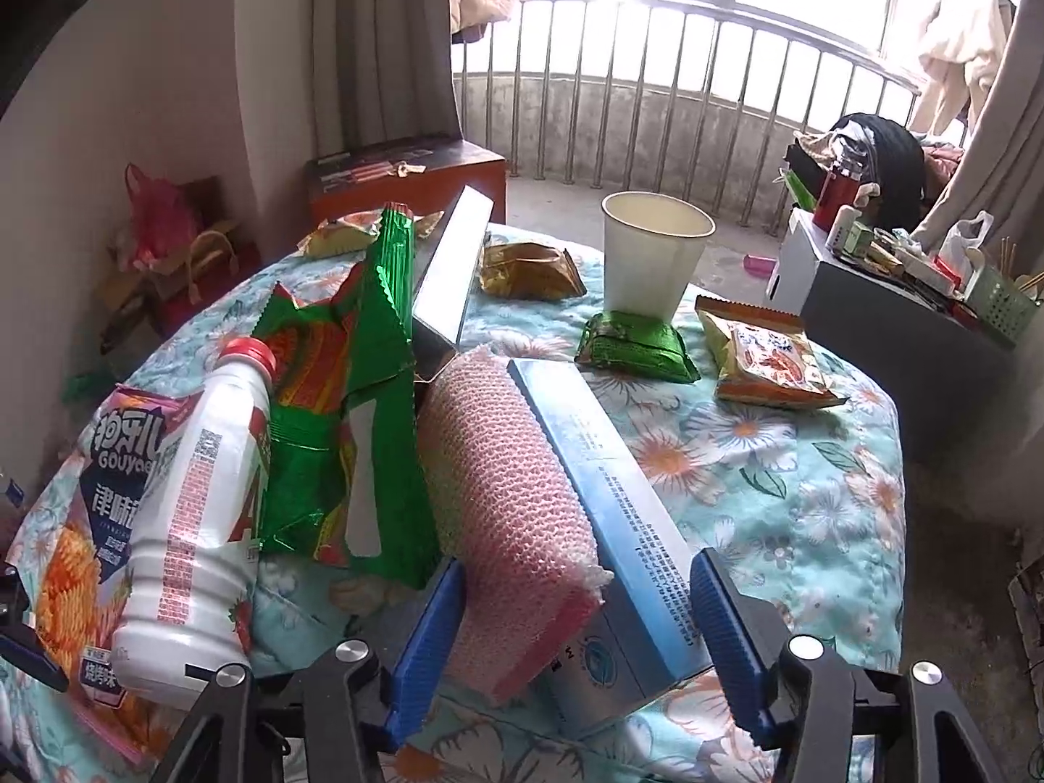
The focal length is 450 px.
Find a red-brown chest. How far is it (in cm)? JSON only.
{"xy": [406, 177], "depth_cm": 75.0}
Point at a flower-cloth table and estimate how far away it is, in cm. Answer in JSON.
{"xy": [798, 496], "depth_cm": 21.7}
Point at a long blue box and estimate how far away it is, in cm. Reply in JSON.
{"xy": [624, 511], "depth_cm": 12.9}
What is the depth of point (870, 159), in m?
0.833
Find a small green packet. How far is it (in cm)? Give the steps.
Location: (635, 344)
Endpoints: (581, 334), (688, 354)
Apparent span = √((688 - 581)² + (354 - 334)²) = 109 px
Real span ≈ 7.1 cm
Distance from the camera = focal length × real span / apparent span = 450 × 7.1 / 109 = 29.3 cm
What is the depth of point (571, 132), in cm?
178.9
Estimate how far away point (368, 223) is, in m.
0.368
